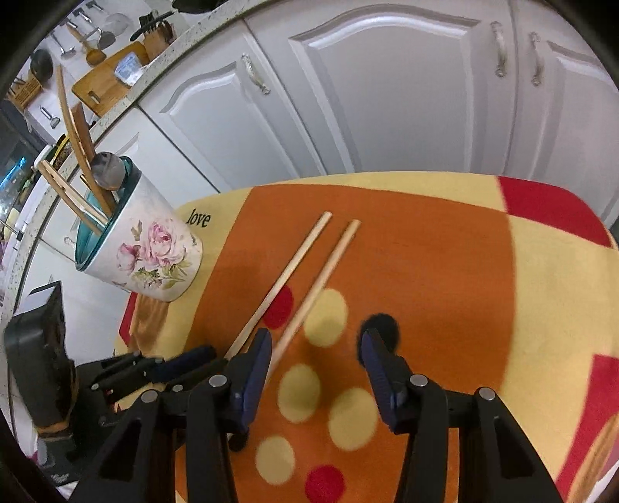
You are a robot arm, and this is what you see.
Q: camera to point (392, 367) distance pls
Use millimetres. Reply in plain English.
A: The range from the camera to point (392, 367) is 87 millimeters.
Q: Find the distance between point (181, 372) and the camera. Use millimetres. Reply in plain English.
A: Along the camera's viewing axis, point (181, 372) is 149 millimeters out.
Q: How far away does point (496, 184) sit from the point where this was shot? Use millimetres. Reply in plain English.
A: Point (496, 184) appears at a camera distance of 150 millimeters.
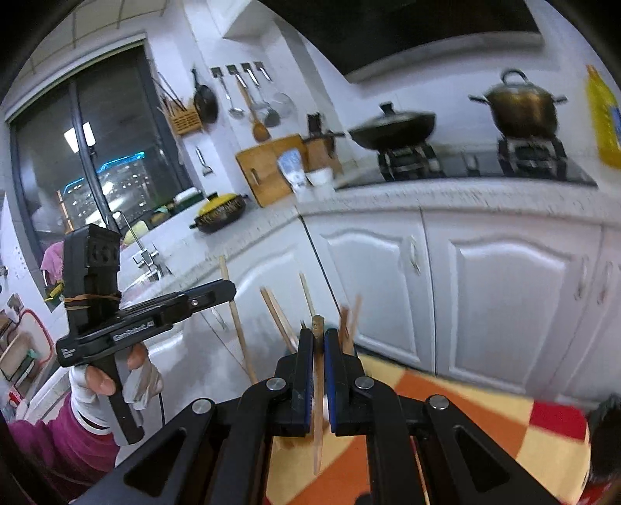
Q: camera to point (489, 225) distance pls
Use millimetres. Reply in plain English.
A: The range from the camera to point (489, 225) is 396 millimeters.
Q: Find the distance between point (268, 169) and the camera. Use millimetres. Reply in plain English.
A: Along the camera's viewing axis, point (268, 169) is 1010 millimeters out.
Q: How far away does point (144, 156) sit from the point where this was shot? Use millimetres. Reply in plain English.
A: Point (144, 156) appears at a camera distance of 993 millimeters.
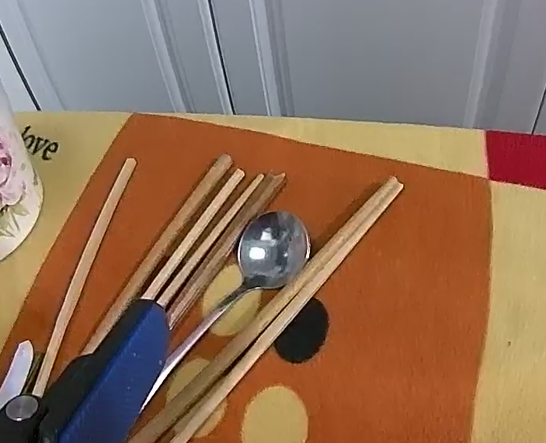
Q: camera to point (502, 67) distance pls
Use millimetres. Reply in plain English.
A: The range from the camera to point (502, 67) is 526 millimeters.
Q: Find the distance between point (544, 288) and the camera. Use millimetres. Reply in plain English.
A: Along the camera's viewing axis, point (544, 288) is 222 millimeters out.
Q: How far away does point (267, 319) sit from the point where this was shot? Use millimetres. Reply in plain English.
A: Point (267, 319) appears at a camera distance of 235 millimeters.
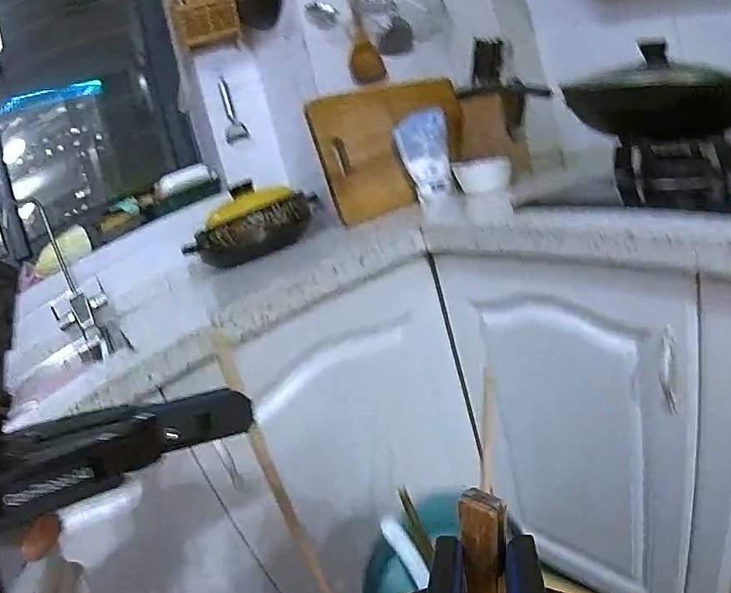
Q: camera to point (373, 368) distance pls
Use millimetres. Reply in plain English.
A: The range from the camera to point (373, 368) is 823 millimeters.
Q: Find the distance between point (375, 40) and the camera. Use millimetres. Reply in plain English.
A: Along the camera's viewing axis, point (375, 40) is 1097 millimeters out.
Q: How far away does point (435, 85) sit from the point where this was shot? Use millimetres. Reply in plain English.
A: Point (435, 85) appears at a camera distance of 1165 millimeters.
